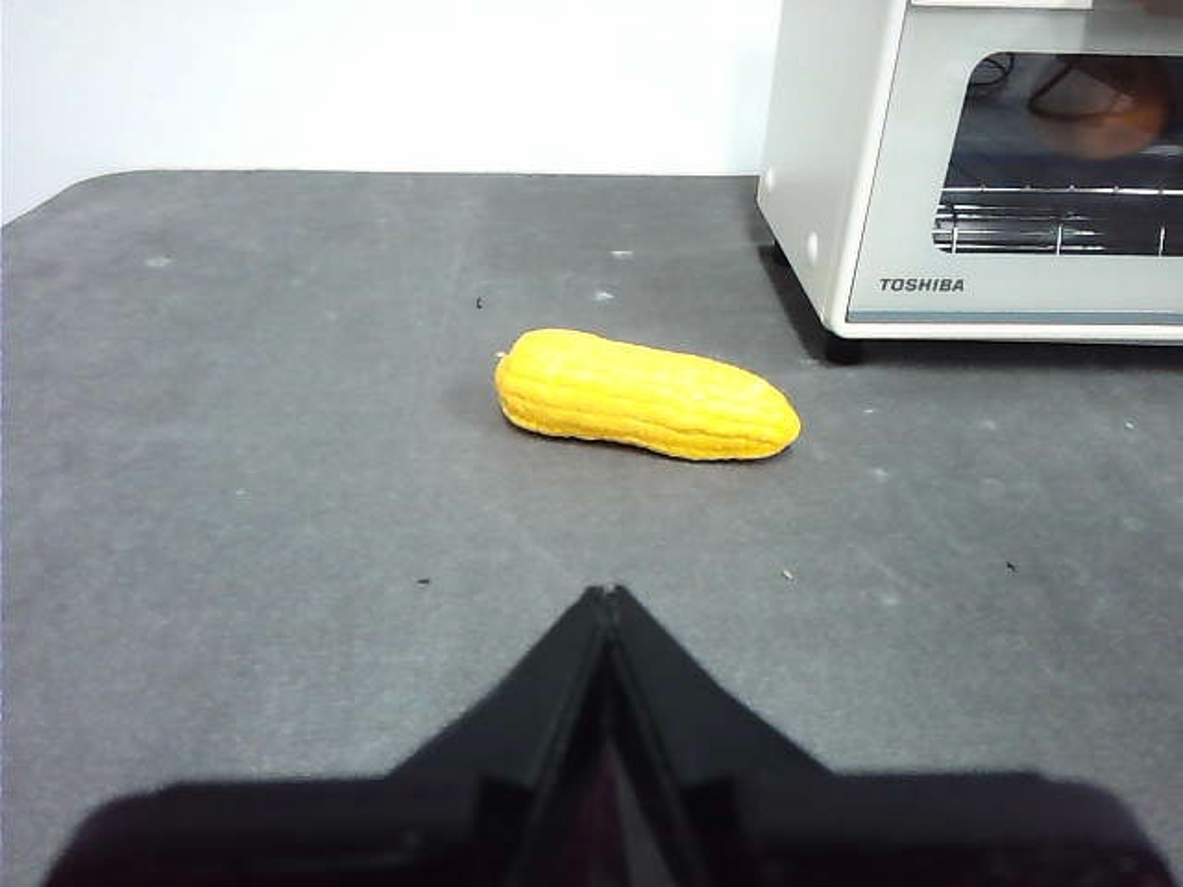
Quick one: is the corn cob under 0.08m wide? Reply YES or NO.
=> YES
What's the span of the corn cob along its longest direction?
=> 0.137m
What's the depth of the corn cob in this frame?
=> 0.354m
